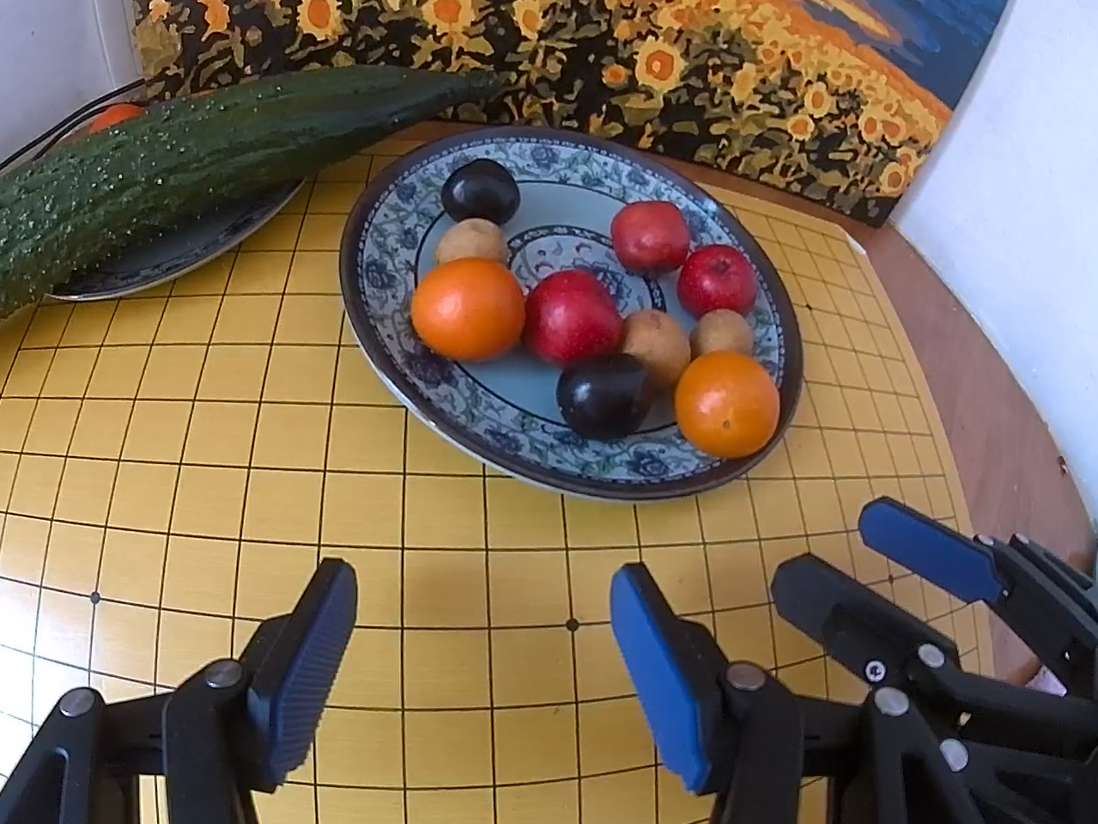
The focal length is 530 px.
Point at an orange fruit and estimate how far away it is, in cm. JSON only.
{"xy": [470, 303], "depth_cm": 14.1}
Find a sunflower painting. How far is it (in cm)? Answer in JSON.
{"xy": [685, 35], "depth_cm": 19.4}
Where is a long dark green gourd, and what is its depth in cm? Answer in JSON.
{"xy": [318, 125], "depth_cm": 15.7}
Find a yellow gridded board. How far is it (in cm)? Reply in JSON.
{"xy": [160, 458], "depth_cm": 14.3}
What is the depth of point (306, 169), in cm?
16.8
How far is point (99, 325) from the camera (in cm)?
15.9
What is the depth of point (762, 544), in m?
0.158
